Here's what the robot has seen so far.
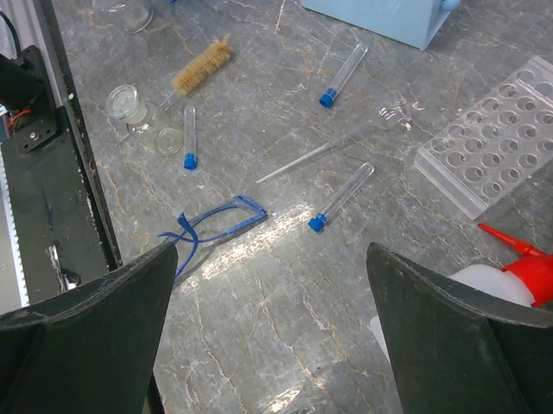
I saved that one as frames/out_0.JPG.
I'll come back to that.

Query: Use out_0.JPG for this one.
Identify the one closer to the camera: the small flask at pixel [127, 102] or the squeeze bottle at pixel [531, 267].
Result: the squeeze bottle
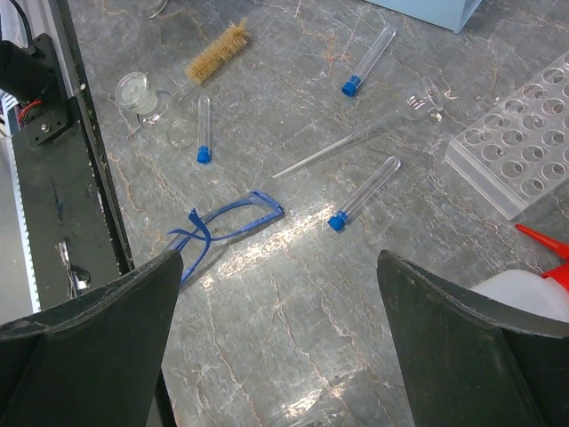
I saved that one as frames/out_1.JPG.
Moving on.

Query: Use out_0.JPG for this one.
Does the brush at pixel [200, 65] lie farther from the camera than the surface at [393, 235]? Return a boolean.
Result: true
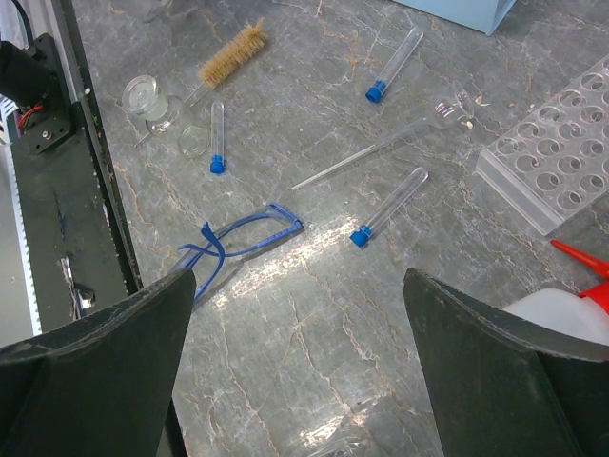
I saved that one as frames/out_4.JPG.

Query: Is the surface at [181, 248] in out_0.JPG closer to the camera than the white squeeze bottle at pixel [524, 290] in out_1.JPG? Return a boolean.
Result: false
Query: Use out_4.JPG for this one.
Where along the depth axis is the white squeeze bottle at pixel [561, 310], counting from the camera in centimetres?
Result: about 23.0 centimeters
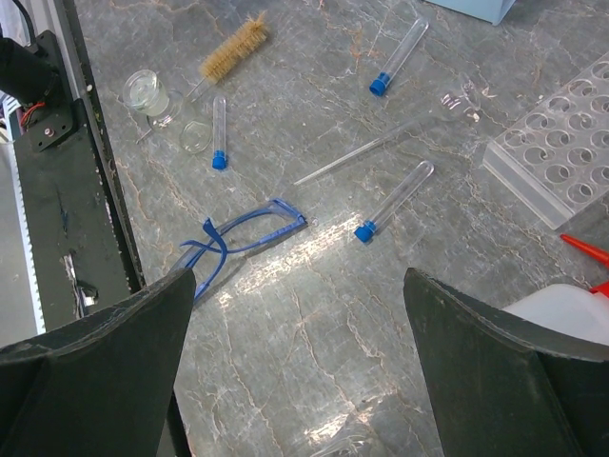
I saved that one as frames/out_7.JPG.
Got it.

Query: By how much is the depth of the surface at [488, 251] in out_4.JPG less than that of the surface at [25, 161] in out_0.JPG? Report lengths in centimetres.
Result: 19.0 centimeters
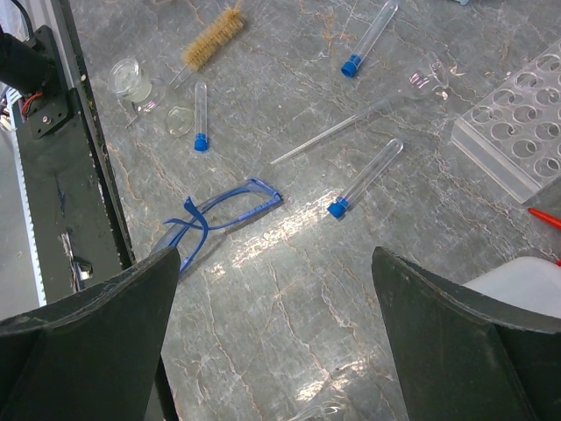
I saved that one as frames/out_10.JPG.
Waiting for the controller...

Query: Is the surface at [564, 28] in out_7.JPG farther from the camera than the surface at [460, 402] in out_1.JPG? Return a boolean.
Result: true
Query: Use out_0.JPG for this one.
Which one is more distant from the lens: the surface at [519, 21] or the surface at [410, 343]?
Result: the surface at [519, 21]
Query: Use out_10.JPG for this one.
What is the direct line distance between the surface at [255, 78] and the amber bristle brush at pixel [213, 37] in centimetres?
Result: about 7.5 centimeters
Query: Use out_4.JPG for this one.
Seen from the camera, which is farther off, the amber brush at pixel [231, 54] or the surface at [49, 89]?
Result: the surface at [49, 89]
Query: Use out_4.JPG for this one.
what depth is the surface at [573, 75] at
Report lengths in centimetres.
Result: about 30.8 centimeters
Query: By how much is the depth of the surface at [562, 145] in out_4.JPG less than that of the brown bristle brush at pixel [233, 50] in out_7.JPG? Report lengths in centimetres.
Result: 13.3 centimeters
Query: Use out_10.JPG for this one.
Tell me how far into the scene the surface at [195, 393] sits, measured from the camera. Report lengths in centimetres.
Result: about 31.7 centimeters
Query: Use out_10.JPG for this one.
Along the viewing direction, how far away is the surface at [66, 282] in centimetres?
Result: about 40.1 centimeters
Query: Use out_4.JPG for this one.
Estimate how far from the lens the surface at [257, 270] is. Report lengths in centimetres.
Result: about 34.9 centimeters
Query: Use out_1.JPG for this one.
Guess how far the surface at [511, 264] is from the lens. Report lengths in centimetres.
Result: about 27.5 centimeters
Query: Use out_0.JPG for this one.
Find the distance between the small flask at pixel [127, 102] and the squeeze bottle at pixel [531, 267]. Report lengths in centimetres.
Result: about 38.4 centimeters
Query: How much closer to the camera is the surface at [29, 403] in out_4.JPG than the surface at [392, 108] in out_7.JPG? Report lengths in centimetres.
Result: 28.2 centimeters
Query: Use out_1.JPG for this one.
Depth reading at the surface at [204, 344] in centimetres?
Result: about 33.7 centimeters
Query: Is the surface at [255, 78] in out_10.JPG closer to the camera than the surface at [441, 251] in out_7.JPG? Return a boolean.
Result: false
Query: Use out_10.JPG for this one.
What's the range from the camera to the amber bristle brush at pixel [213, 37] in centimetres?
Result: about 39.2 centimeters
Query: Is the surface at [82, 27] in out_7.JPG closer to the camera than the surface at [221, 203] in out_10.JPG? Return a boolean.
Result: false
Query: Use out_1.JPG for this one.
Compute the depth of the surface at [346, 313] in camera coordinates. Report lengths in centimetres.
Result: about 30.4 centimeters
